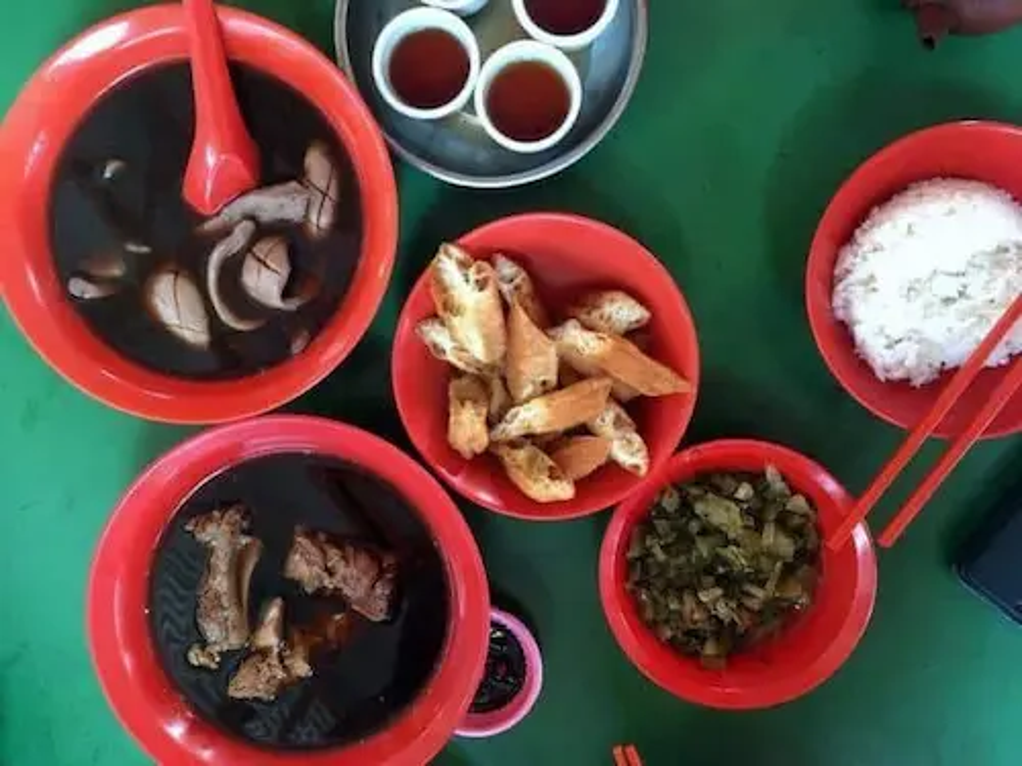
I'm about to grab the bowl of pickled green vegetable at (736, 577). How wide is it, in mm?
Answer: 117 mm
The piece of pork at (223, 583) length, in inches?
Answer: 3 in
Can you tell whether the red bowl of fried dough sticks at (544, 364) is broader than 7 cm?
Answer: yes
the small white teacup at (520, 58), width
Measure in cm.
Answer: 5 cm
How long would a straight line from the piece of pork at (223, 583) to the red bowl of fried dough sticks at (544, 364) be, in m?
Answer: 0.17 m
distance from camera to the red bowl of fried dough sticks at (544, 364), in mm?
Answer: 901 mm
